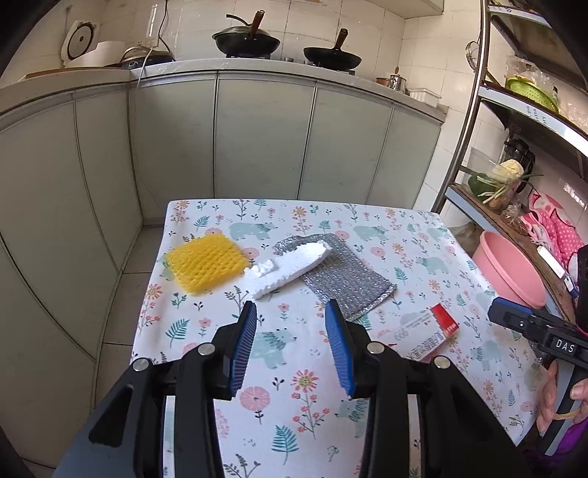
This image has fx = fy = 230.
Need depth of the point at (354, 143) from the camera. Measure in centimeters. The camera is 94.4 cm from the point at (354, 143).
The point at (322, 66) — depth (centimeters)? About 85.9 cm.
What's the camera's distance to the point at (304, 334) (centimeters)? Roughly 19.6 cm.
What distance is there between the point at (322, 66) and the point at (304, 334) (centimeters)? Around 121.3 cm, point to point.
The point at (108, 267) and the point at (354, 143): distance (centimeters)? Looks like 113.7 cm.
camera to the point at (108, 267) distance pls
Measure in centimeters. I'd estimate 60.4 cm.
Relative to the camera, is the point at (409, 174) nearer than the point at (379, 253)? no
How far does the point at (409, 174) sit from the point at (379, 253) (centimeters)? It comes to 106.7 cm.
